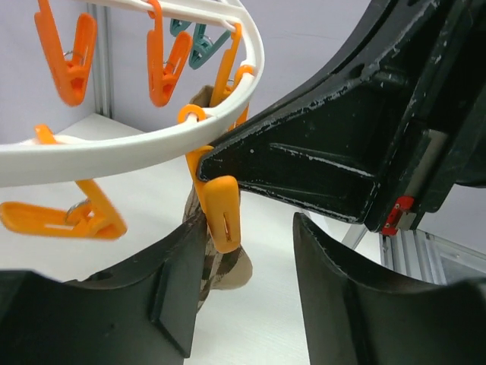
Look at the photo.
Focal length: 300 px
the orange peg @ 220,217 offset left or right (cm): left 1.2
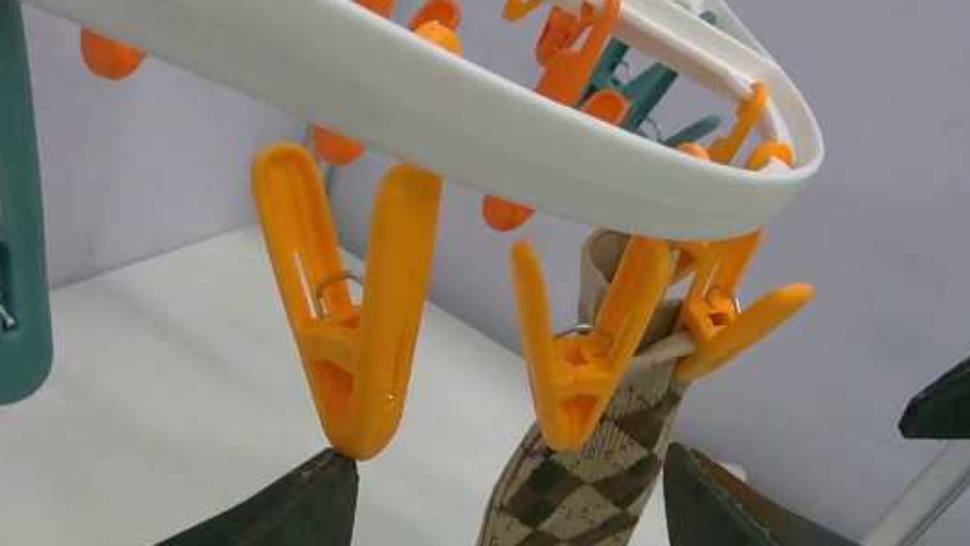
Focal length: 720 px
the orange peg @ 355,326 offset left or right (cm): left 2.7
